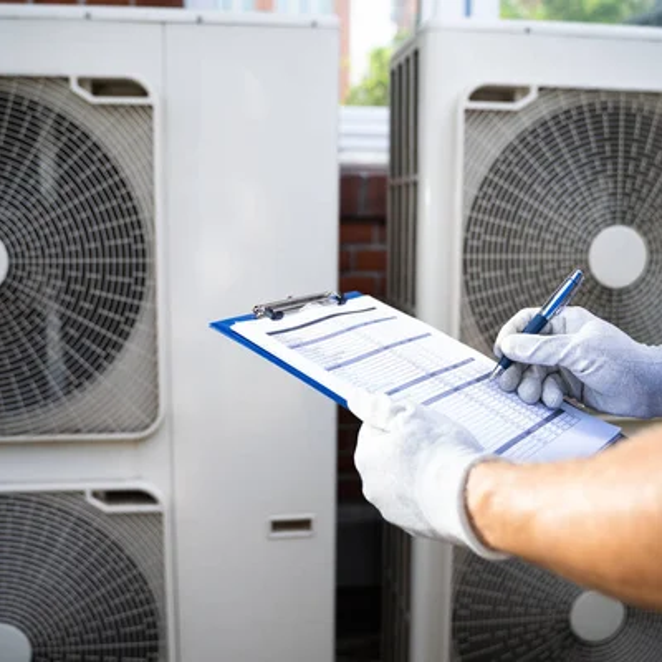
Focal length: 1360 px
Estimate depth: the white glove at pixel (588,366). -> 116.6 centimeters
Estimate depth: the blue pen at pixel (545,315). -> 119.0 centimeters
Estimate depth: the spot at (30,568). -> 140.3 centimeters
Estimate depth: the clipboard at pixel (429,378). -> 111.5 centimeters
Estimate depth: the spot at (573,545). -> 83.3 centimeters
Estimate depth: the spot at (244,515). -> 143.7 centimeters
